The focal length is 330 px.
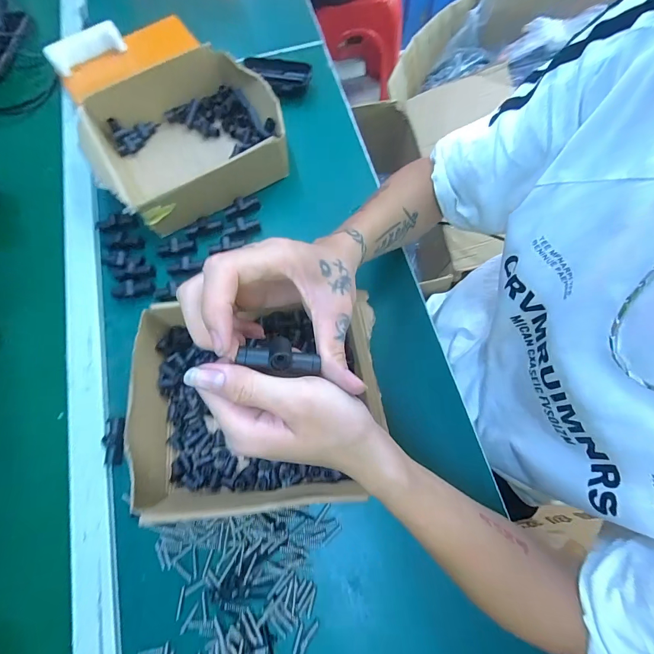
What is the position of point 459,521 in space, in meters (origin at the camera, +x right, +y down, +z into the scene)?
(0.093, 0.136, 0.231)

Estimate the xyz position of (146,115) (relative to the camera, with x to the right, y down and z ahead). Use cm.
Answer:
(-27.3, -32.0, 50.2)

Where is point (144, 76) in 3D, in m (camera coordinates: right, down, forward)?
(-0.253, -0.349, 0.462)

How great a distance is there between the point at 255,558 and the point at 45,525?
42.3cm

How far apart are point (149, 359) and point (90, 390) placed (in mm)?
94

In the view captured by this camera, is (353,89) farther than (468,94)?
Yes

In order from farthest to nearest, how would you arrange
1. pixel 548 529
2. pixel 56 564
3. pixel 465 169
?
pixel 548 529 > pixel 56 564 > pixel 465 169

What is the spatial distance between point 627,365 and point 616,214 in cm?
10.6

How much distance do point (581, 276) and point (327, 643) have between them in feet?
1.29

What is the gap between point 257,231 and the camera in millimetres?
448

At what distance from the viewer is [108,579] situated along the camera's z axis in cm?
32.9

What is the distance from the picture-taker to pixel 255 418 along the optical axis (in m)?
0.19

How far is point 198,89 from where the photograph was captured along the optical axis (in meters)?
0.50

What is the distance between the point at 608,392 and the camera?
0.25 m

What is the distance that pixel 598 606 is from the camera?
235 millimetres

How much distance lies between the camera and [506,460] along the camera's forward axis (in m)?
0.40

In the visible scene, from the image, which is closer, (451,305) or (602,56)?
(602,56)

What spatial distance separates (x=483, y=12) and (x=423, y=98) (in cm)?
33.5

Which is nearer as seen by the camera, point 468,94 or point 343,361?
point 343,361

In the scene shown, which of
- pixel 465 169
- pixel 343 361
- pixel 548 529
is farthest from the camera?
pixel 548 529

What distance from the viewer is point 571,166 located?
0.25 m

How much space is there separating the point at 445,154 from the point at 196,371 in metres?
0.34

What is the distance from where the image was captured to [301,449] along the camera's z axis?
0.19m
